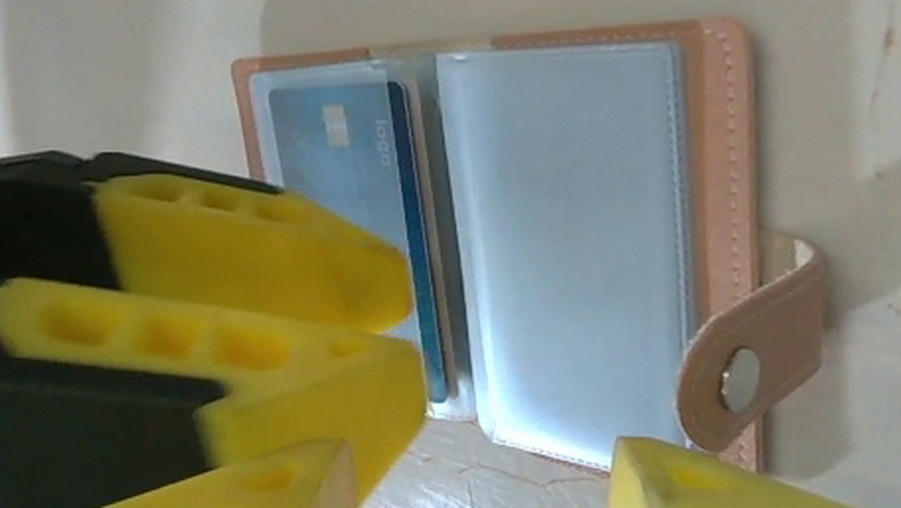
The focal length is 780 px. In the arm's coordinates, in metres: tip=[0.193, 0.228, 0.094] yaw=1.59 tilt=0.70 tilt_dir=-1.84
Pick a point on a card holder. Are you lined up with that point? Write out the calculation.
Card holder: pixel (583, 165)
Going straight down, the gripper lands at: (726, 290)
Offset right in the image ≈ -0.032 m
Offset up in the image ≈ 0.020 m
Image right, in the arm's axes = (cos(yaw), sin(yaw)) = (cos(1.59), sin(1.59)) = (-0.019, 1.000)
Image up, in the arm's axes = (-sin(yaw), cos(yaw)) = (-1.000, -0.019)
Move = offset right * image right + offset up * image up = -0.032 * (-0.019, 1.000) + 0.020 * (-1.000, -0.019) = (-0.019, -0.032) m
Goal = tip + move = (0.193, 0.228) + (-0.019, -0.032) = (0.174, 0.196) m
Distance to move = sqrt((-0.019)^2 + (-0.032)^2) = 0.037 m
Lined up (within 0.02 m)? 0.037 >= 0.02, so no
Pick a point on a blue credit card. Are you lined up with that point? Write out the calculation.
Blue credit card: pixel (342, 135)
Going straight down, the gripper lands at: (726, 290)
Offset right in the image ≈ -0.105 m
Offset up in the image ≈ 0.017 m
Image right, in the arm's axes = (cos(yaw), sin(yaw)) = (cos(1.59), sin(1.59)) = (-0.019, 1.000)
Image up, in the arm's axes = (-sin(yaw), cos(yaw)) = (-1.000, -0.019)
Move = offset right * image right + offset up * image up = -0.105 * (-0.019, 1.000) + 0.017 * (-1.000, -0.019) = (-0.015, -0.105) m
Goal = tip + move = (0.193, 0.228) + (-0.015, -0.105) = (0.178, 0.123) m
Distance to move = sqrt((-0.015)^2 + (-0.105)^2) = 0.106 m
Lined up (within 0.02 m)? 0.106 >= 0.02, so no
